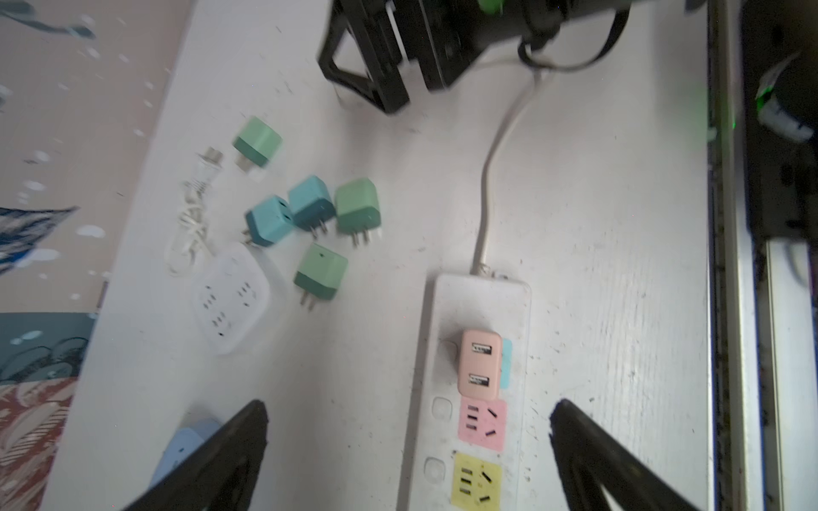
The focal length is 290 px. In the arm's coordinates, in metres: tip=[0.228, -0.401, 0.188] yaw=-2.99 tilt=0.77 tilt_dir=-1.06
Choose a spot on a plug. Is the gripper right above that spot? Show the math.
Plug: pixel (481, 345)
Going straight down, the gripper lands at: (454, 370)
Gap right in the picture ≈ 0.018 m
Gap up in the picture ≈ 0.016 m
Picture right, in the arm's axes = (cos(yaw), sin(yaw)) = (cos(-2.99), sin(-2.99)) = (-0.989, -0.151)
Picture up, in the arm's axes = (-sin(yaw), cos(yaw)) = (0.151, -0.989)
Move = gap right × picture right + gap up × picture up = 0.018 × (-0.989, -0.151) + 0.016 × (0.151, -0.989) = (-0.015, -0.019) m
New position = tip + move = (0.228, -0.401) + (-0.015, -0.019) = (0.213, -0.420) m
Length of the move = √((-0.015)² + (-0.019)²) = 0.024 m
Lined up (within 0.02 m)? 0.024 ≥ 0.02, so no
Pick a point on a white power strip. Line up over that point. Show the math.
White power strip: pixel (240, 290)
Going straight down, the gripper lands at: (454, 370)
Gap right in the picture ≈ -0.238 m
Gap up in the picture ≈ 0.064 m
Picture right, in the arm's axes = (cos(yaw), sin(yaw)) = (cos(-2.99), sin(-2.99)) = (-0.989, -0.151)
Picture up, in the arm's axes = (-sin(yaw), cos(yaw)) = (0.151, -0.989)
Move = gap right × picture right + gap up × picture up = -0.238 × (-0.989, -0.151) + 0.064 × (0.151, -0.989) = (0.245, -0.027) m
New position = tip + move = (0.228, -0.401) + (0.245, -0.027) = (0.473, -0.428) m
Length of the move = √(0.245² + (-0.027)²) = 0.246 m
Lined up before moving (within 0.02 m)? 0.246 ≥ 0.02, so no
